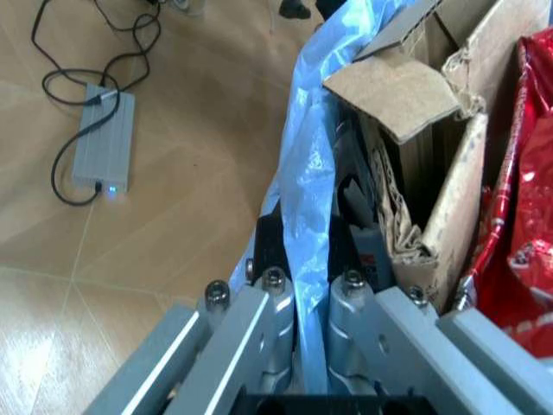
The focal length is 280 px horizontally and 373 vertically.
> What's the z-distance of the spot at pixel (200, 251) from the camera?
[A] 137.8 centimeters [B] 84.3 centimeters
[B] 84.3 centimeters
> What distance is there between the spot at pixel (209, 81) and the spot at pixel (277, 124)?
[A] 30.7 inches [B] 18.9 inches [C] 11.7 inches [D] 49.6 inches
[C] 11.7 inches
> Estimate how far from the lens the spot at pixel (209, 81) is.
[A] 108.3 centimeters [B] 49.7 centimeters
[A] 108.3 centimeters
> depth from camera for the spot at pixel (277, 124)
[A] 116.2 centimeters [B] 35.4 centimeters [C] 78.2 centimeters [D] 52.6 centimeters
[A] 116.2 centimeters
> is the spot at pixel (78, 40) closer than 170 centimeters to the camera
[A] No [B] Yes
[B] Yes
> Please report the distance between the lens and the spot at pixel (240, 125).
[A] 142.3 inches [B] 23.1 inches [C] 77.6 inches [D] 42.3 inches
[D] 42.3 inches
